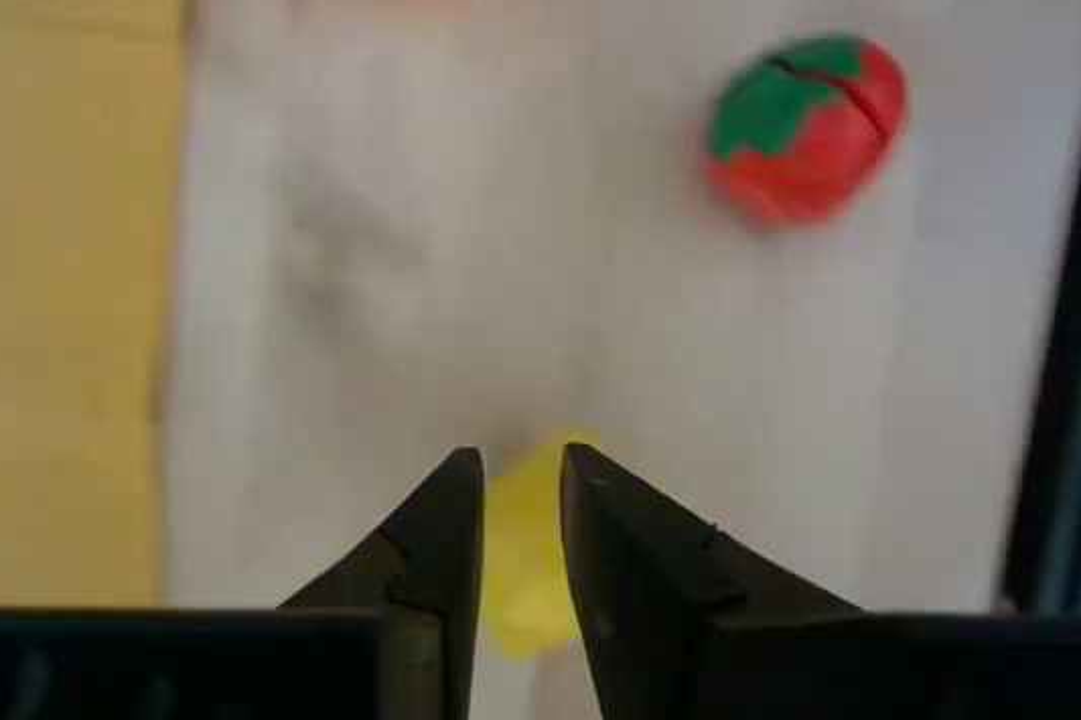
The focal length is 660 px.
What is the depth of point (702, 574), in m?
0.06
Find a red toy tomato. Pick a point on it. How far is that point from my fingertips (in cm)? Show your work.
Where the fingertips would meet: at (504, 476), depth ~ 11.0 cm
Red toy tomato: at (810, 112), depth ~ 14.6 cm
Ahead = object depth - fingertip depth = 14.6 - 11.0 = 3.6 cm
Right of the fingertips ~ 7.2 cm
Down from the fingertips ~ -7.5 cm
Straight-line distance = sqrt(ahead**2 + right**2 + down**2) = sqrt(3.6**2 + 7.2**2 + (-7.5)**2) = 11.0 cm
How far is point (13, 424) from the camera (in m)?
0.16
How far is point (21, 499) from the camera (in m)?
0.16
